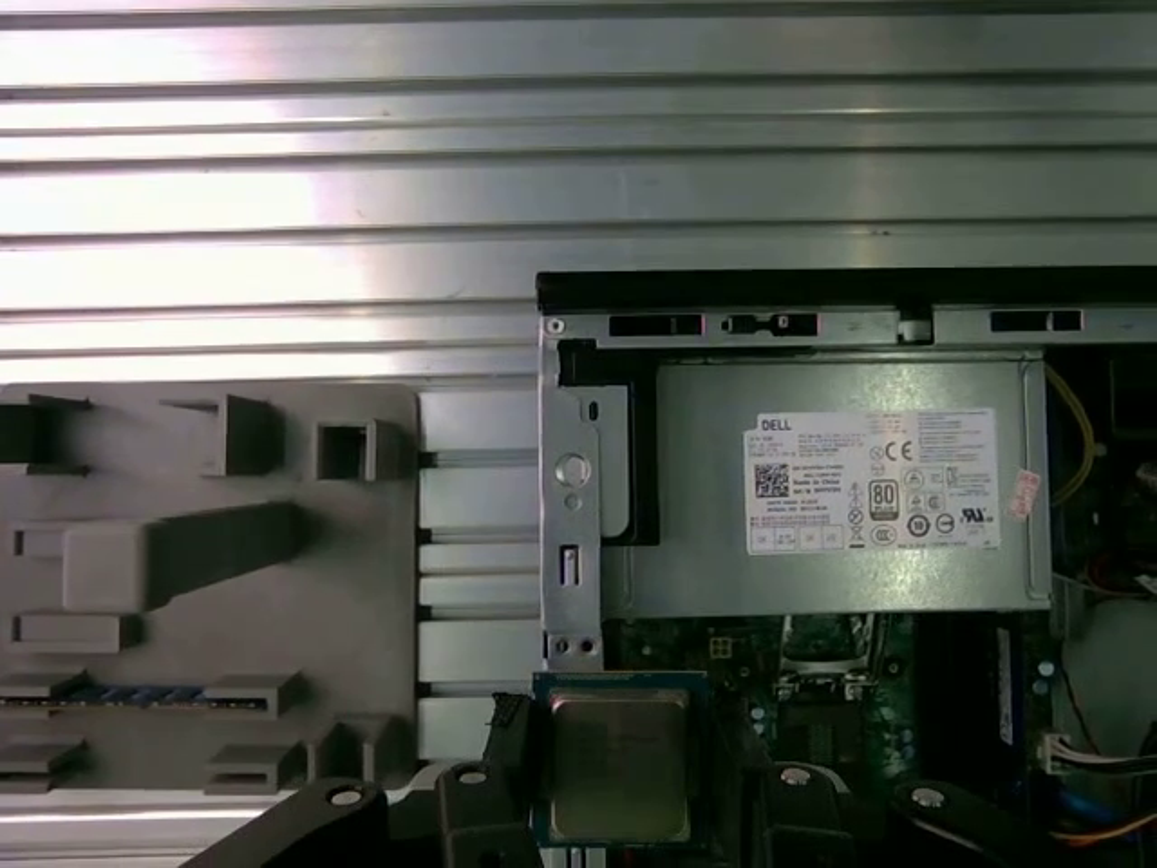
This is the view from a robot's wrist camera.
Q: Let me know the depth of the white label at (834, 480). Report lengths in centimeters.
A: Looking through the camera, the white label at (834, 480) is about 21.6 centimeters away.
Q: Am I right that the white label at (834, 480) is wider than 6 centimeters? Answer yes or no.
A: No
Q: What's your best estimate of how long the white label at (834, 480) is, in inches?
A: From one end to the other, the white label at (834, 480) is roughly 3.0 inches.
